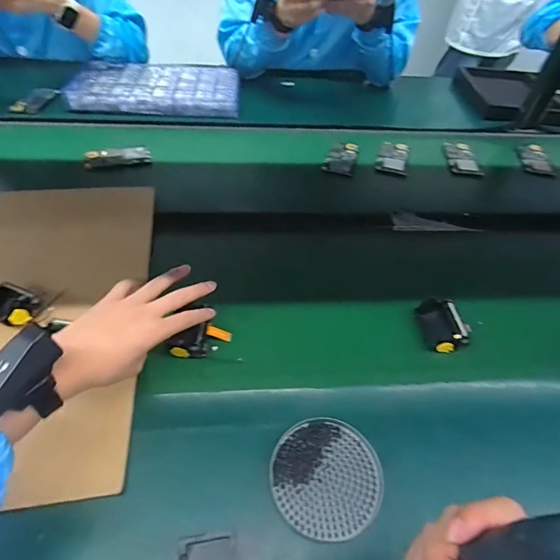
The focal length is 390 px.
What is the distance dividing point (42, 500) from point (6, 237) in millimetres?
409

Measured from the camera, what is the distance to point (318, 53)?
106.5cm

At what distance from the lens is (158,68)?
989mm

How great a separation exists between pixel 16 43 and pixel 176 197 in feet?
2.236

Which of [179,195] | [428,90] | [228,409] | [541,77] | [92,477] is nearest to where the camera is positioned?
[92,477]

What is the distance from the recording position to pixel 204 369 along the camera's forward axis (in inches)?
20.15

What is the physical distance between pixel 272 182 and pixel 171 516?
64.1 cm

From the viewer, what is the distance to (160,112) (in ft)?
2.930

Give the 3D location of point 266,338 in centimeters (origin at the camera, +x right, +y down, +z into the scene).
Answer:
(-2.1, 8.9, 58.9)

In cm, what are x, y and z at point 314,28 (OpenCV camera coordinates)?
(8.8, -65.1, 100.1)

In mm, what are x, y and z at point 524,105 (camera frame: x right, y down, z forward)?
(593, -424, 942)

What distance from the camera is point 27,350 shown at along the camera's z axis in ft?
0.974

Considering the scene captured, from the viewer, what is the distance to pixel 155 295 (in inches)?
17.40

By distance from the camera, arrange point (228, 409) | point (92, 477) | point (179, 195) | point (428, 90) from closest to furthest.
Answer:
point (92, 477) < point (228, 409) < point (179, 195) < point (428, 90)

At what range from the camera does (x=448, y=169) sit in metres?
0.846

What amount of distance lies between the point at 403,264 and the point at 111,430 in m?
0.544

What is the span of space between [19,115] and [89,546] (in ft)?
2.931

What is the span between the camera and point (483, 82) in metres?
1.052

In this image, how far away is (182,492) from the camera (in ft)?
1.368

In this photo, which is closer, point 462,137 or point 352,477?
point 352,477

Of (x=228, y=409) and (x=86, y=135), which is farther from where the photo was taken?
(x=86, y=135)

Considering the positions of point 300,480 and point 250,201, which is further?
point 250,201

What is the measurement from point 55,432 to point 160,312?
0.158 meters
